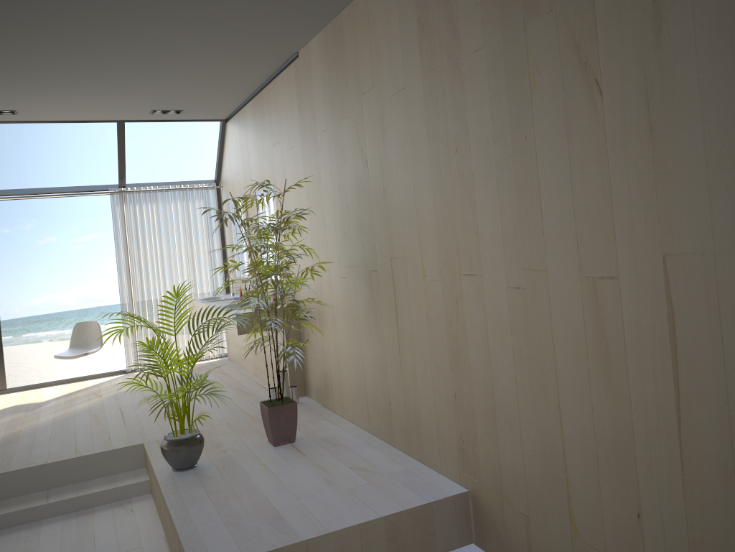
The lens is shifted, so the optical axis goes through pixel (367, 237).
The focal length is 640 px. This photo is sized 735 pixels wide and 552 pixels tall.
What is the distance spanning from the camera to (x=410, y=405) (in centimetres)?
368

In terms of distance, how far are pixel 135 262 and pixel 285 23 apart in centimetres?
405

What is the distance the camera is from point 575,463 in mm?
2461

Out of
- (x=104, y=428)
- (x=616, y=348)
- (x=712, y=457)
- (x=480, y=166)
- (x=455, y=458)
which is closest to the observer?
(x=712, y=457)

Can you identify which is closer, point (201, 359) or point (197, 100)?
point (197, 100)

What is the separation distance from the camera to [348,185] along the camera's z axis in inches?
166

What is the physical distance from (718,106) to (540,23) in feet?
2.76

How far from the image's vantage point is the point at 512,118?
2.62 metres

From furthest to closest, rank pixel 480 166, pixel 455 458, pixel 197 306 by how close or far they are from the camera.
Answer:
pixel 197 306 → pixel 455 458 → pixel 480 166

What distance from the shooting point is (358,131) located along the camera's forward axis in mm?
4000

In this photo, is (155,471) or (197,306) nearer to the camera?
(155,471)

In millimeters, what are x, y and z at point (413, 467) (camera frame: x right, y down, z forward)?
(255, 1281, 3548)

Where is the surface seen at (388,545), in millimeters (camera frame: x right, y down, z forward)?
(99, 1438, 2976)

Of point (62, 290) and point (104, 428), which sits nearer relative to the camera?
point (104, 428)

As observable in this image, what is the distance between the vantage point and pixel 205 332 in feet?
24.7

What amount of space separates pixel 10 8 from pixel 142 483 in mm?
3022

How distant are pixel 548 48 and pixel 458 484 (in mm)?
2172

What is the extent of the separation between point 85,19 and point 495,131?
8.62 ft

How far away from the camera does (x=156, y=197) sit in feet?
24.1

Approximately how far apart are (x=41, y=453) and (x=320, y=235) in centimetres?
249

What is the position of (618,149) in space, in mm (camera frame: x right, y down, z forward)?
(844, -298, 2138)

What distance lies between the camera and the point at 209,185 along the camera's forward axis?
7.63 m

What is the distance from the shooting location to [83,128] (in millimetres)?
16559
